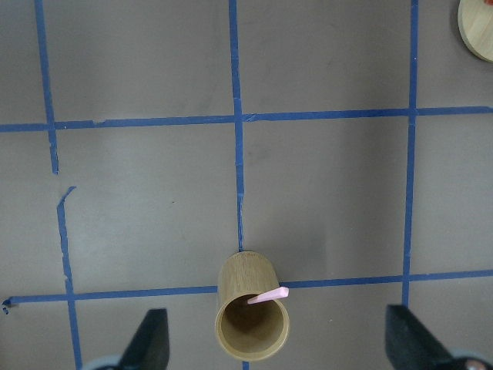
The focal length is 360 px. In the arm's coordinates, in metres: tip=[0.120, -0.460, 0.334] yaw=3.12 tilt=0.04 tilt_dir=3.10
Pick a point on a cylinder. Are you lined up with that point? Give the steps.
Cylinder: pixel (252, 331)
Going straight down, the gripper lands at: (248, 204)
Error right in the image ~ -0.001 m
Error up in the image ~ -0.144 m
Image right, in the arm's axes = (cos(yaw), sin(yaw)) = (cos(3.12), sin(3.12)) = (-1.000, 0.022)
Image up, in the arm's axes = (-sin(yaw), cos(yaw)) = (-0.022, -1.000)
Move = error right * image right + error up * image up = -0.001 * (-1.000, 0.022) + (-0.144) * (-0.022, -1.000) = (0.004, 0.144) m
Goal = tip + move = (0.120, -0.460) + (0.004, 0.144) = (0.124, -0.316) m
Length of the move = sqrt(0.004**2 + 0.144**2) = 0.144 m
Lined up (within 0.02 m)? 0.144 >= 0.02, so no
